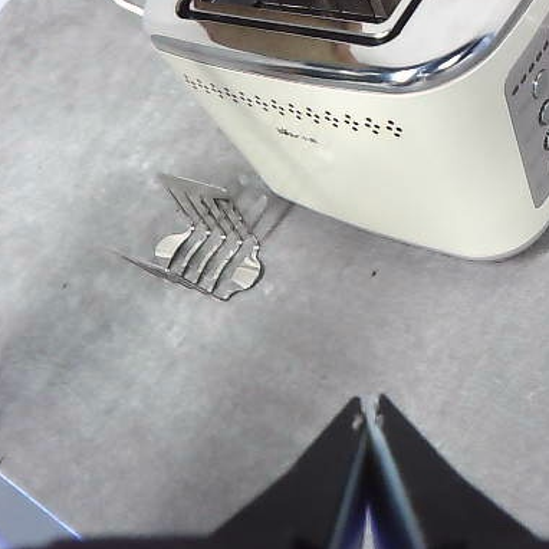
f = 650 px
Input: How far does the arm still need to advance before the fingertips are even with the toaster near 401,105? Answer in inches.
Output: 8.4 inches.
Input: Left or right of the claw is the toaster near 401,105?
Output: Right.
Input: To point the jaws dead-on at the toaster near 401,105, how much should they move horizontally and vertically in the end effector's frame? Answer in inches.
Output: Right by 0.6 inches, up by 1.6 inches.
